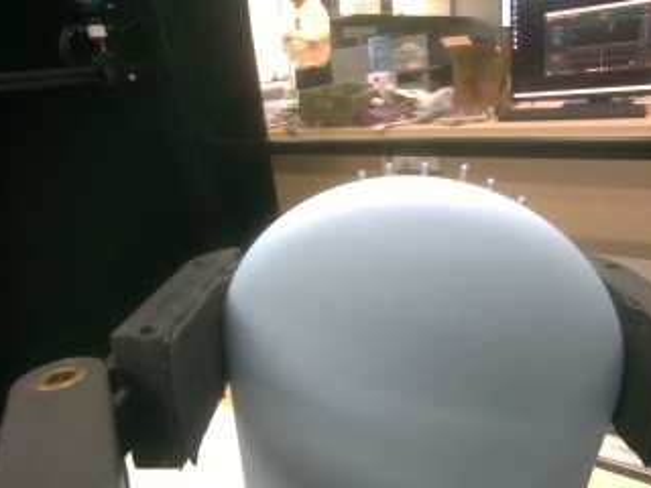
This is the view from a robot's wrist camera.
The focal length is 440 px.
Seen from the camera, the smooth blue dome located at [428, 336] lies at a depth of 71 mm.
Seen from the camera, the spot at pixel [324, 102] lies at a depth of 1805 mm.
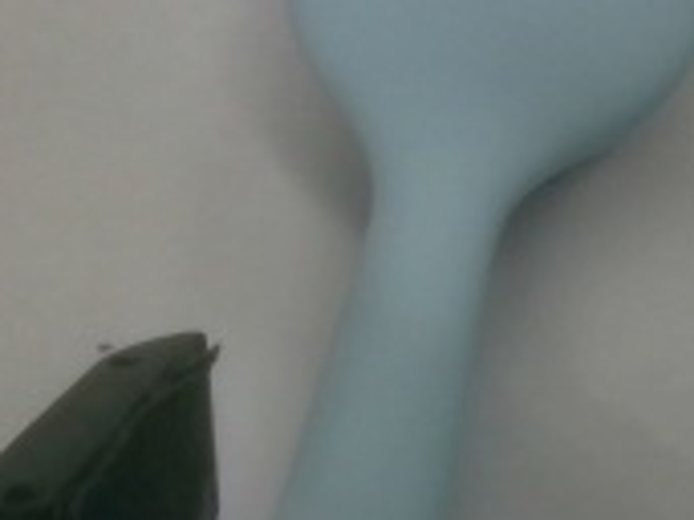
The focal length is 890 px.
Seen from the camera, the spot at pixel [273, 164] lies at a depth of 181 mm.
Seen from the camera, the hairbrush located at [476, 144] lies at a depth of 139 mm.
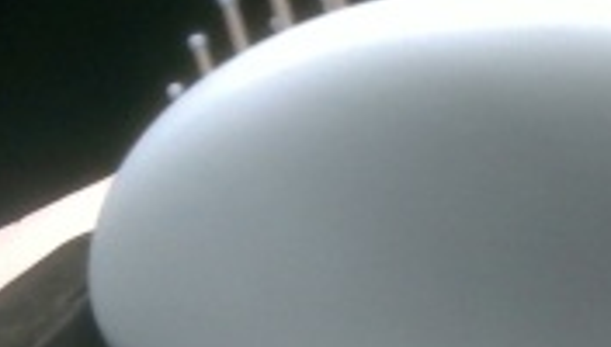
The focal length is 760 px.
Seen from the camera, the spot at pixel [8, 272] lies at a depth of 437 mm.
Seen from the camera, the spot at pixel [5, 279] lies at a depth of 433 mm.
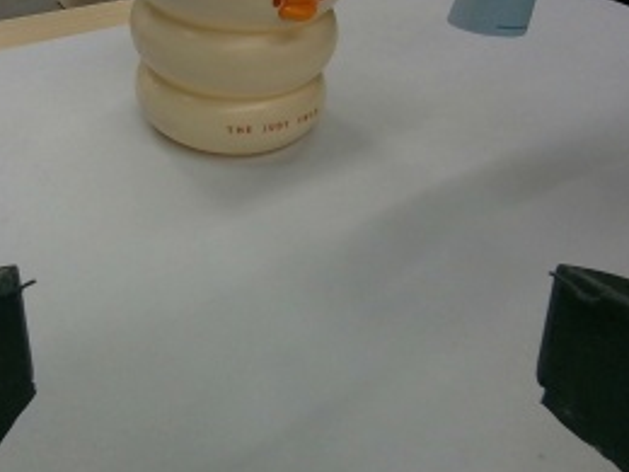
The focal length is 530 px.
Seen from the camera, the spot at pixel [456, 64] lies at a depth of 394 mm.
Seen from the camera, the spot at pixel [552, 56] lies at a depth of 423 mm.
